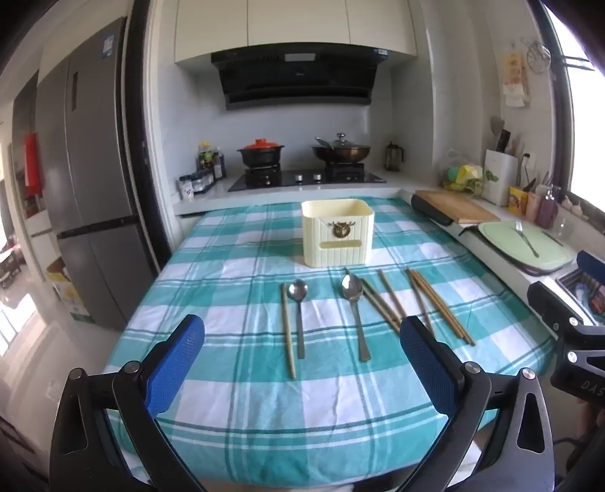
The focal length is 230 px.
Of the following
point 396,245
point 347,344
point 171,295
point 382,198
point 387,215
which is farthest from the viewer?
point 382,198

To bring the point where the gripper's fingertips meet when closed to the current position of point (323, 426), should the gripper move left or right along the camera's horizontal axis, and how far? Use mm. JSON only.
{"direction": "right", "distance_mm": 28}

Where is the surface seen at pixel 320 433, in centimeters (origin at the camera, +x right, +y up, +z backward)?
(2.4, -21.8, -21.7)

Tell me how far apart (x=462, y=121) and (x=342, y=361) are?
49.68 inches

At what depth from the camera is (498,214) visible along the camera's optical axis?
68.3cm

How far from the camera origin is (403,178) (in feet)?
3.767

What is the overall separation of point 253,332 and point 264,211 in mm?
611

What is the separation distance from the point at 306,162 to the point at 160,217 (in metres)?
0.960

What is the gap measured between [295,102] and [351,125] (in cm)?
39.5

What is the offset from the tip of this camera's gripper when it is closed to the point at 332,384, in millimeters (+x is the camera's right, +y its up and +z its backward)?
(44, -149, -152)

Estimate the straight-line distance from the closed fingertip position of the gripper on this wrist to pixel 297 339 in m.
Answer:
0.257

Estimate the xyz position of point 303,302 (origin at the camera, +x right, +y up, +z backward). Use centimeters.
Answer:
(0.5, -9.9, -44.4)

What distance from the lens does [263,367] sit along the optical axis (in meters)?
0.313

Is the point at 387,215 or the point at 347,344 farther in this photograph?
the point at 387,215

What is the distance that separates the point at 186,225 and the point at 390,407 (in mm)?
1028

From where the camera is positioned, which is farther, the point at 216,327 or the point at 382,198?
the point at 382,198

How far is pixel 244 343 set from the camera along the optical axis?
1.167 ft

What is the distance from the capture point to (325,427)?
224 mm

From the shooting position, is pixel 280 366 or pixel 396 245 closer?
pixel 280 366

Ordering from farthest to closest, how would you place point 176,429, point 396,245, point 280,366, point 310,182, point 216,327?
point 310,182 > point 396,245 > point 216,327 > point 280,366 > point 176,429

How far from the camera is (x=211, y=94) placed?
116.7 cm

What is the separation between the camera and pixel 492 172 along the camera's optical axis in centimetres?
76.1

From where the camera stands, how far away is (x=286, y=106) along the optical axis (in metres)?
1.260

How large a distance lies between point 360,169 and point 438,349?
119.3 cm

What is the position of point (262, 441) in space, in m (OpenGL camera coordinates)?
(-0.045, -0.227, -0.208)

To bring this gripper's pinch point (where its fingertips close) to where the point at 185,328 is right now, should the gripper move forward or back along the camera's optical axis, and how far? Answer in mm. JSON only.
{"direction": "back", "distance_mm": 39}

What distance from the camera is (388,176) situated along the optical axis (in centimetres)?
117.6
